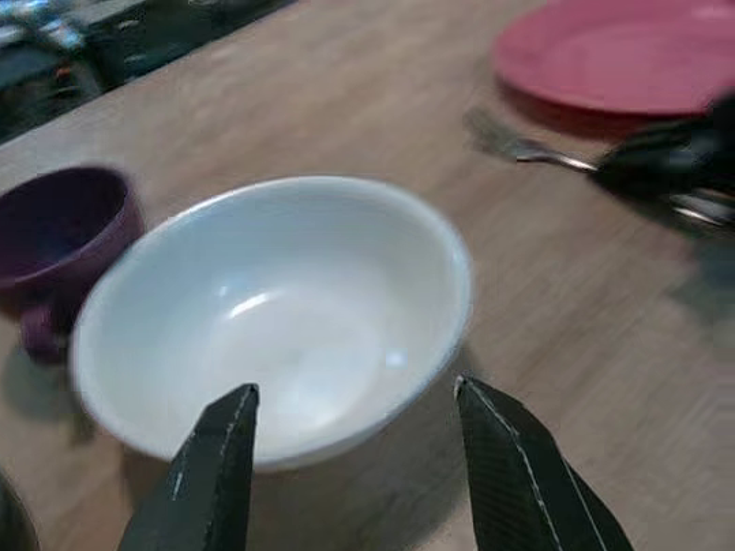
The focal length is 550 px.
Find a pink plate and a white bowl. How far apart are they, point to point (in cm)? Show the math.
Pink plate: at (558, 42), depth ≈ 42.0 cm
White bowl: at (318, 291), depth ≈ 26.9 cm
Gap in the image plane ≈ 27.4 cm
Depth gap = 42.0 - 26.9 = 15.1 cm
Total distance = sqrt(gap in the image plane^2 + depth gap^2) = sqrt(27.4^2 + 15.1^2) = 31.3 cm
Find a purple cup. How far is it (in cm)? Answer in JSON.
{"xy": [30, 254], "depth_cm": 30.5}
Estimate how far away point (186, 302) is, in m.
0.264
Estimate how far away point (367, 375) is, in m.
0.232
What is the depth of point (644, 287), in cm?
24.5
